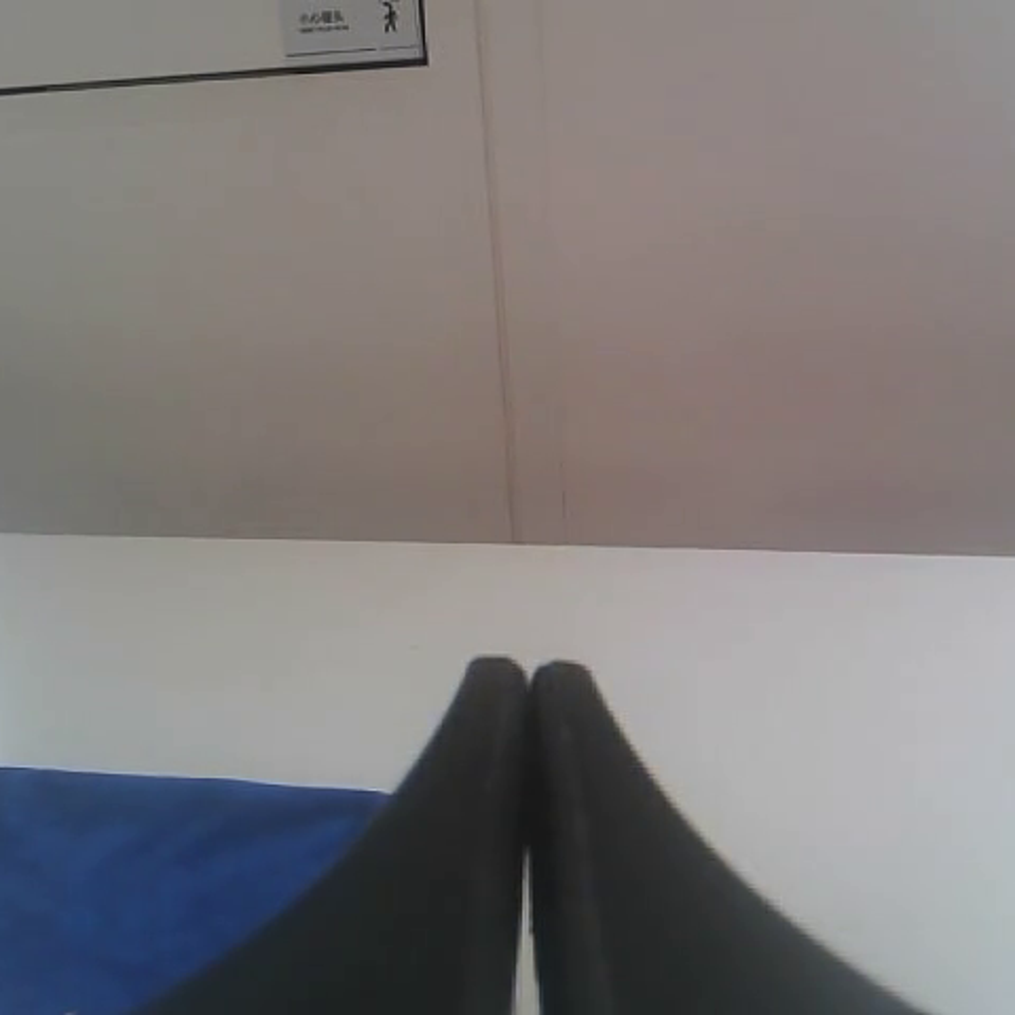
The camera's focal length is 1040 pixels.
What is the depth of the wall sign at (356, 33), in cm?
80.1
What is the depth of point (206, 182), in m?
0.835
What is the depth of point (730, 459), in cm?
83.4
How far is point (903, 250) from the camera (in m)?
0.768
